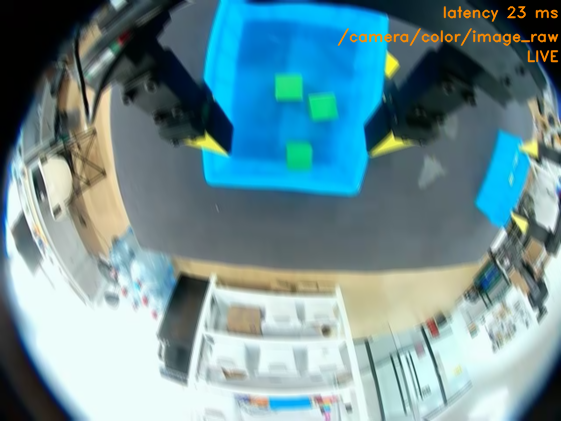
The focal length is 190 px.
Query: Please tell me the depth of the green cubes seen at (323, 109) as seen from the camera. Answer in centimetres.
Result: 17.9
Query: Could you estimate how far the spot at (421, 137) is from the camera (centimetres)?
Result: 6.7
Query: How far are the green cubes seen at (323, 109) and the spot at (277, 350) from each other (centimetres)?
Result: 136.6
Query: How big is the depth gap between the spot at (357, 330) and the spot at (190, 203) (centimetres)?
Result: 198.4
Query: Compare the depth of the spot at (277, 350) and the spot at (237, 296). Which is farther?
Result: spot at (237, 296)
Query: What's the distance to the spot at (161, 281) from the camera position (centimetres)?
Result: 109.1
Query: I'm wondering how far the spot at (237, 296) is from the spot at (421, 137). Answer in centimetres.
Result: 152.9
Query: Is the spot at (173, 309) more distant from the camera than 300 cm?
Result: no
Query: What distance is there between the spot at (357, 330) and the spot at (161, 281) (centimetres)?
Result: 257.7
